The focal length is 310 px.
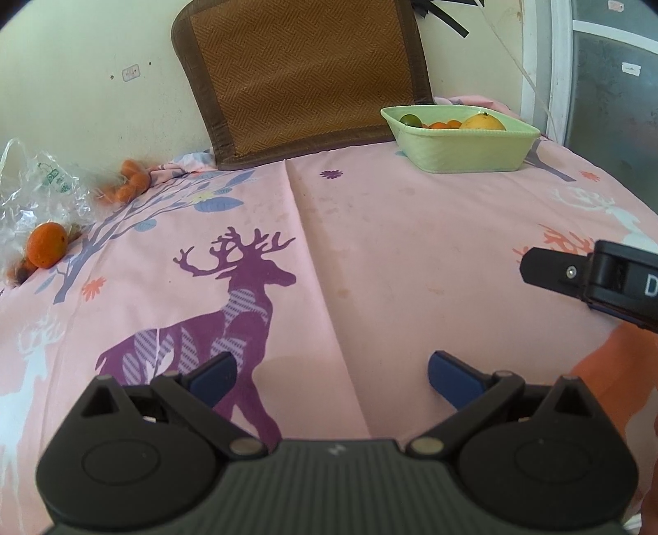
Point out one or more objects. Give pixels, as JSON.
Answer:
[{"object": "plastic bag", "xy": [37, 189]}]

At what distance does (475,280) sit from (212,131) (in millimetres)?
481

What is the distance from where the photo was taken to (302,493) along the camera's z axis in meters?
0.046

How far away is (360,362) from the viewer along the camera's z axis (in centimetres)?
15.7

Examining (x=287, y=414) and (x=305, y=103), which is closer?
(x=287, y=414)

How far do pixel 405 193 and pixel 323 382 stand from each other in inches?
8.01

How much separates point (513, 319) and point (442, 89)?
1.696 ft

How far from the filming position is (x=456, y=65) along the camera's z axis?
449 millimetres

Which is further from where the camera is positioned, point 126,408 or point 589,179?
point 589,179

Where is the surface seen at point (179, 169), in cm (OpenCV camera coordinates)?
(-27.5, -20.1, 46.1)

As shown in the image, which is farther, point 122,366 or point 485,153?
point 485,153

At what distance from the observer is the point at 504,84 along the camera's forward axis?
1.563ft

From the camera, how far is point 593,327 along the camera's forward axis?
148 millimetres

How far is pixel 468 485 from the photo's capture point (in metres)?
0.045

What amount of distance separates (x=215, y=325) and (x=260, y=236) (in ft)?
0.321

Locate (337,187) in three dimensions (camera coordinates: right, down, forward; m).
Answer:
(0.001, -0.100, 0.308)

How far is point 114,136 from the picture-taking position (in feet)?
1.325

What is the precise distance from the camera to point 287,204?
0.949ft
